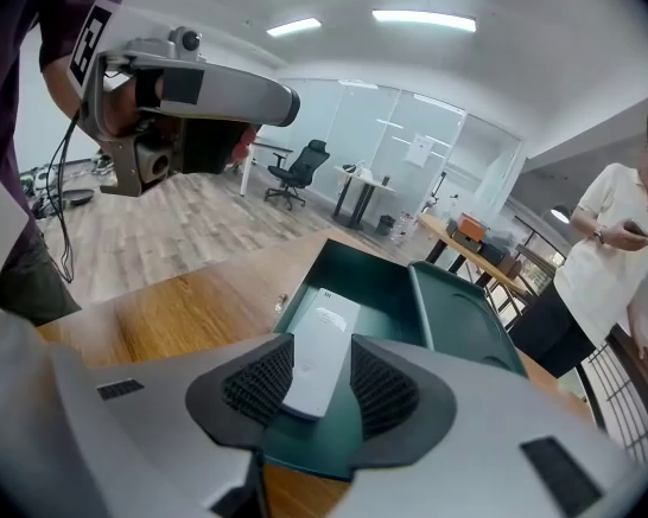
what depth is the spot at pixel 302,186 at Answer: 2.84 meters.
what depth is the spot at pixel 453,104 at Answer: 1.86 meters.
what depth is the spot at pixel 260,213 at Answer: 2.34 meters.
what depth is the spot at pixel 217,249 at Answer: 1.60 meters.
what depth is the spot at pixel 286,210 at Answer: 2.65 meters.
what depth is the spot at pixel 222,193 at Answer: 2.47 meters.
